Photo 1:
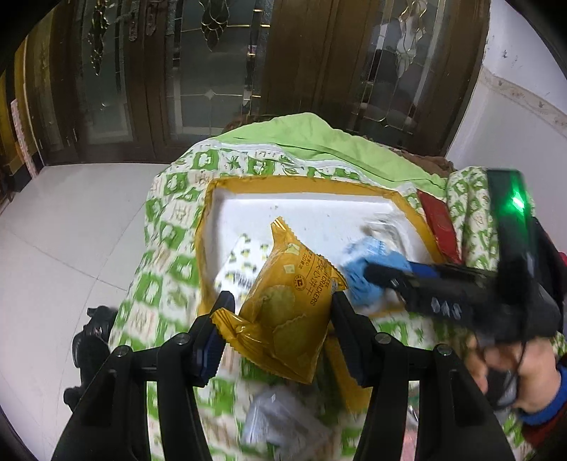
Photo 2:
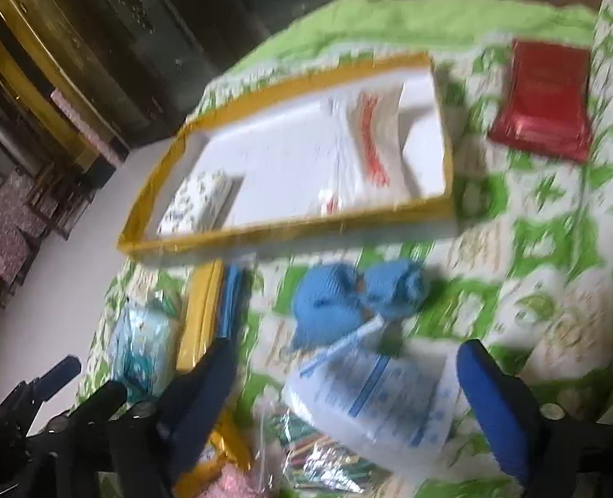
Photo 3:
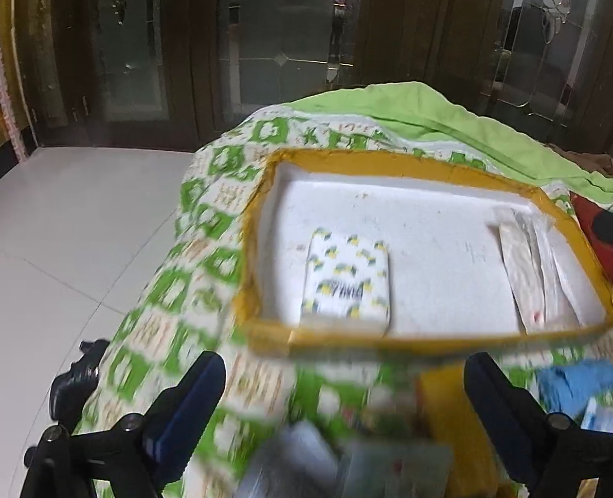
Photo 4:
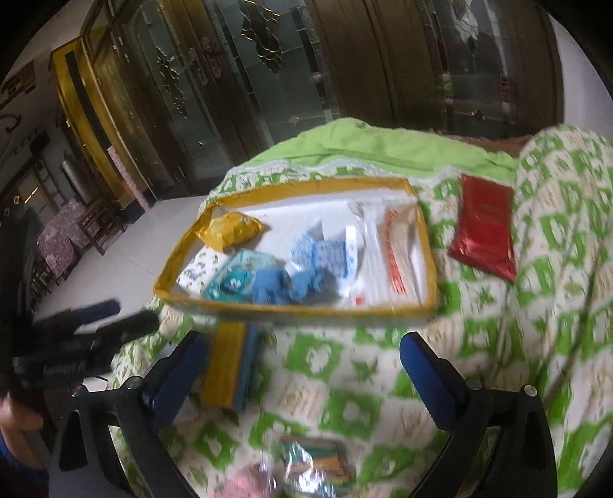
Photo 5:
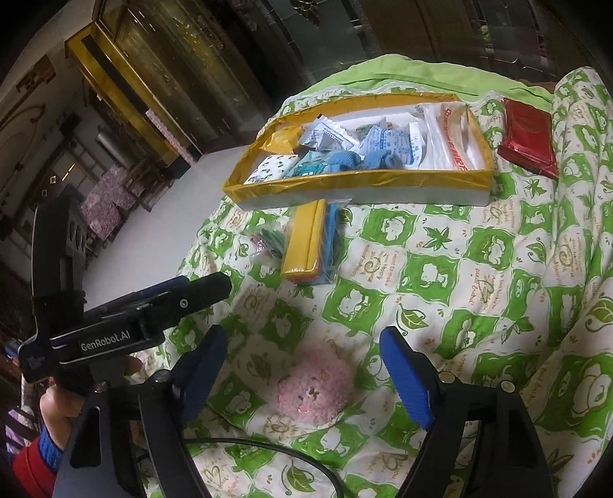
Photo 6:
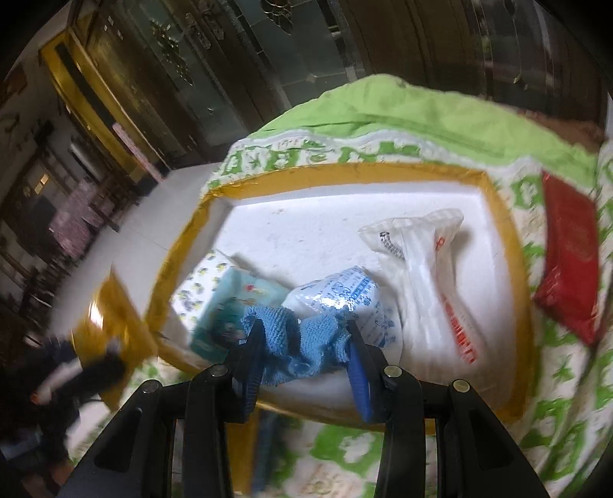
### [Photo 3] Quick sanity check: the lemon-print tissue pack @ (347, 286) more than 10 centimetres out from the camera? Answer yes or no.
Yes.

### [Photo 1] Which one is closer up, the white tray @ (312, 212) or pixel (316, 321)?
Pixel (316, 321).

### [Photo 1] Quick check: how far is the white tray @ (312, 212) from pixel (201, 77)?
Around 97 centimetres.

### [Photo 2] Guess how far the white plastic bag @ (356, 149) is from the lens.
Around 21 centimetres.

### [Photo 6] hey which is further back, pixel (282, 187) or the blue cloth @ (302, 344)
Pixel (282, 187).

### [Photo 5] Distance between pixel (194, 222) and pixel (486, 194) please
Around 159 centimetres.

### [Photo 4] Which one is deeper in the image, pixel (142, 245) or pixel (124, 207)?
Pixel (124, 207).

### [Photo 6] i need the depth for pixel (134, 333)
Around 10 centimetres.

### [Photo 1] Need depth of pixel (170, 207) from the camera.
Around 28 centimetres.

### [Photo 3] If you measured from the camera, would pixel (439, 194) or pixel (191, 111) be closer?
Pixel (439, 194).

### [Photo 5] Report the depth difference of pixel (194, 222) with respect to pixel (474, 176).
Around 131 centimetres.

